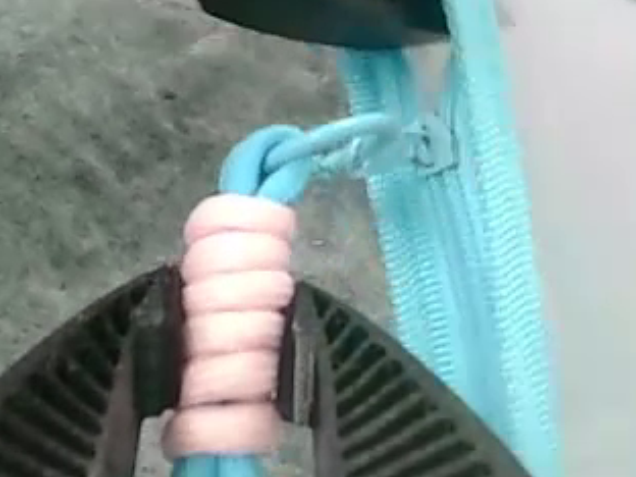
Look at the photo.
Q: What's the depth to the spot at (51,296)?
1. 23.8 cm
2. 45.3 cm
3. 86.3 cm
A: 1
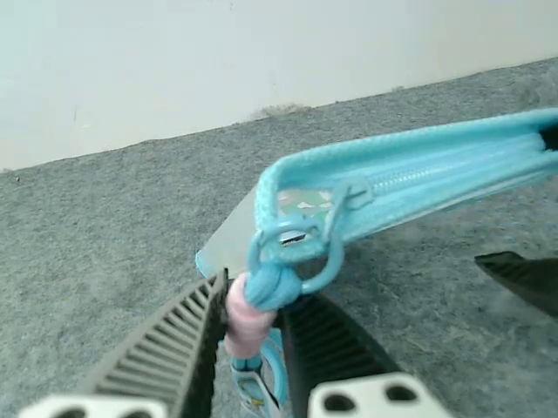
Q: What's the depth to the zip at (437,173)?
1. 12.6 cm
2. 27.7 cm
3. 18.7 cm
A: 1
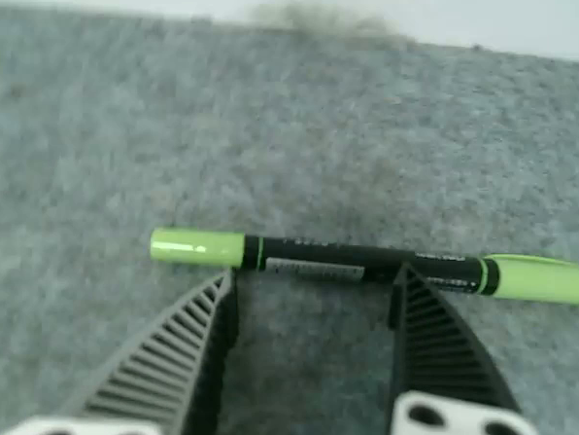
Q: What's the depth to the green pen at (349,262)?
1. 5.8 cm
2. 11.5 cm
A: 2
